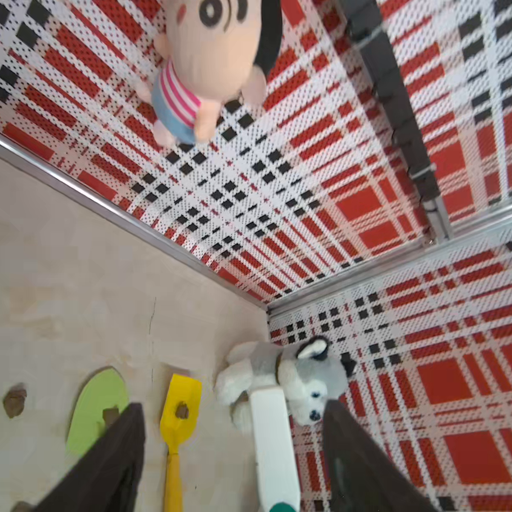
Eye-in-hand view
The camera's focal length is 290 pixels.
Question: The distance from the gripper fingertips to the yellow hand trowel seen at (178, 420) is what?
Options: 1343 millimeters | 408 millimeters | 607 millimeters | 903 millimeters
Answer: 408 millimeters

